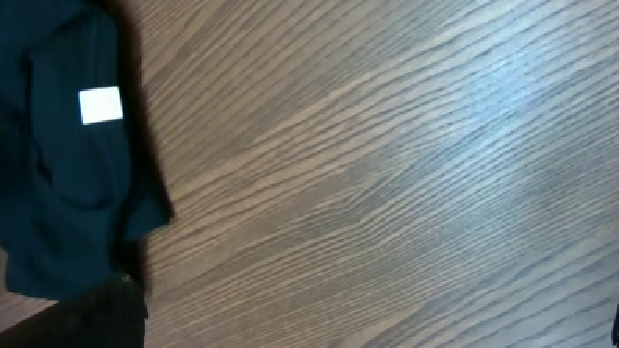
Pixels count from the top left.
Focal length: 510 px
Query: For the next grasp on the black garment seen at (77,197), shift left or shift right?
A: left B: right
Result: A: left
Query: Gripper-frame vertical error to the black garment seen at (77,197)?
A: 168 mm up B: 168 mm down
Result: B: 168 mm down
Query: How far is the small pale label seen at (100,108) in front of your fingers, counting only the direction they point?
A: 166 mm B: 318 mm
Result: B: 318 mm
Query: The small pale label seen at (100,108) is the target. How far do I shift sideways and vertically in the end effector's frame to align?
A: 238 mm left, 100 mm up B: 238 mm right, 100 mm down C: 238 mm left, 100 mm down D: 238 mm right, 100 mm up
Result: C: 238 mm left, 100 mm down
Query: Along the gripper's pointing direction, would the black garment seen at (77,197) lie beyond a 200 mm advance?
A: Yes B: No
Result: A: Yes
